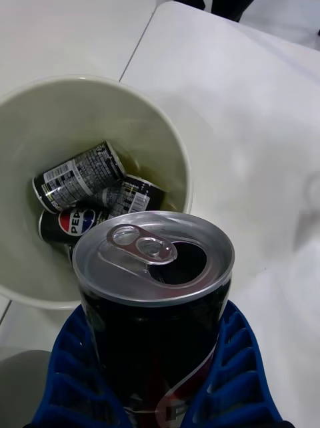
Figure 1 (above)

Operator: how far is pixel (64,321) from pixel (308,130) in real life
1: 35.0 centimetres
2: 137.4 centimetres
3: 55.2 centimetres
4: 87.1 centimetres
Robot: 3
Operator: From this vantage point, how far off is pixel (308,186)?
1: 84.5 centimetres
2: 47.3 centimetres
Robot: 2
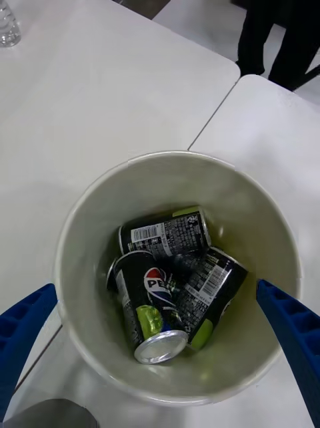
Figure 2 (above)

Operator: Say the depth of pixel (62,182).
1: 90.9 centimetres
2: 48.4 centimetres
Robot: 2
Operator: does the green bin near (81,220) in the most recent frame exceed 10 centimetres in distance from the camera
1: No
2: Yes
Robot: 2
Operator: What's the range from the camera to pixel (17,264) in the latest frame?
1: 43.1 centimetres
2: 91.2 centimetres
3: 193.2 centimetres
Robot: 1
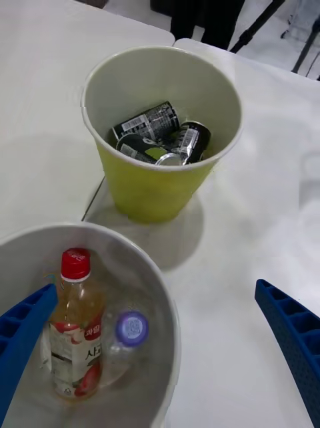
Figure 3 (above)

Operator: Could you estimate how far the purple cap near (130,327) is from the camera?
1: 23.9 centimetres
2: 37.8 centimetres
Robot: 1
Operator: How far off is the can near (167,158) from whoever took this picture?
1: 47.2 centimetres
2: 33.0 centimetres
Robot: 2
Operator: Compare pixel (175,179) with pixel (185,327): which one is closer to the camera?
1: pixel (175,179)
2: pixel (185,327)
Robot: 1
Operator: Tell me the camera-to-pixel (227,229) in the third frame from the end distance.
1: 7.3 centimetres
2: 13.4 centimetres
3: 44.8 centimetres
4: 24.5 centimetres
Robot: 3
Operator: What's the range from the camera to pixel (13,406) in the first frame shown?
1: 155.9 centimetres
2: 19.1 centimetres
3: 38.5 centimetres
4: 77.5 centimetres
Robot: 3
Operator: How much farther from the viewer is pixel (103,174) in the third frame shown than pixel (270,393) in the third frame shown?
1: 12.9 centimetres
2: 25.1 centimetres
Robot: 1
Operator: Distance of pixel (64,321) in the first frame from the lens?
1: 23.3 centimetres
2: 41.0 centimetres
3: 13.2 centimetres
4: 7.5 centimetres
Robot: 2
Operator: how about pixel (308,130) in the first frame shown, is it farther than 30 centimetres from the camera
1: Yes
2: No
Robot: 1
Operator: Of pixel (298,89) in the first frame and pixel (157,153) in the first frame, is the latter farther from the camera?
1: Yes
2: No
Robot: 2
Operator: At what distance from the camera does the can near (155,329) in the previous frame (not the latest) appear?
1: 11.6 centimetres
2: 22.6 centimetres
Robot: 2
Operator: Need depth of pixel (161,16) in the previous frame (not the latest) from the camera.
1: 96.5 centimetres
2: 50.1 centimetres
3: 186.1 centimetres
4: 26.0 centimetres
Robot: 3
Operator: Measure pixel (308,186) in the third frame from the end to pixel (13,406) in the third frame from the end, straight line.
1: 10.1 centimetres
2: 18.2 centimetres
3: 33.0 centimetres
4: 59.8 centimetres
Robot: 4
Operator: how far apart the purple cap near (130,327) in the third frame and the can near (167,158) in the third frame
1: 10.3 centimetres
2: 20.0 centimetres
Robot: 2
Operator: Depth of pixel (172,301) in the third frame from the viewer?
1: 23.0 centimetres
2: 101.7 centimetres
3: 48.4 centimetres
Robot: 1
